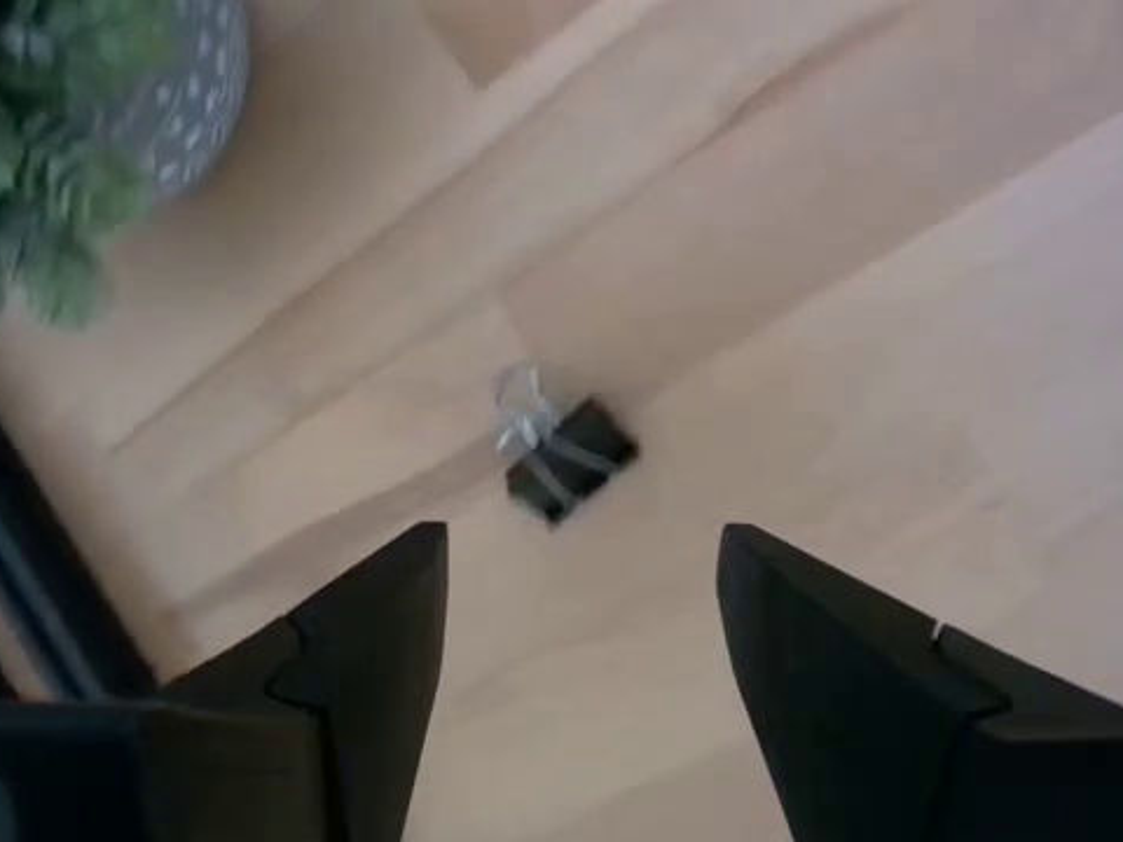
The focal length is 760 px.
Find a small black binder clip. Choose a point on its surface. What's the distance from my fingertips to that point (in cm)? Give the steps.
Where the fingertips would meet: at (566, 562), depth ≈ 11.0 cm
Small black binder clip: at (569, 447), depth ≈ 19.8 cm
Forward = object depth - fingertip depth = 19.8 - 11.0 = 8.8 cm
Right of the fingertips ≈ 0.9 cm
Down from the fingertips ≈ -1.4 cm
Straight-line distance = √(forward² + right² + down²) = √(8.8² + 0.9² + (-1.4)²) = 9.0 cm
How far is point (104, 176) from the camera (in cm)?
14.3
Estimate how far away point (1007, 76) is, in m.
0.176
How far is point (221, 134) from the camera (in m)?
0.200
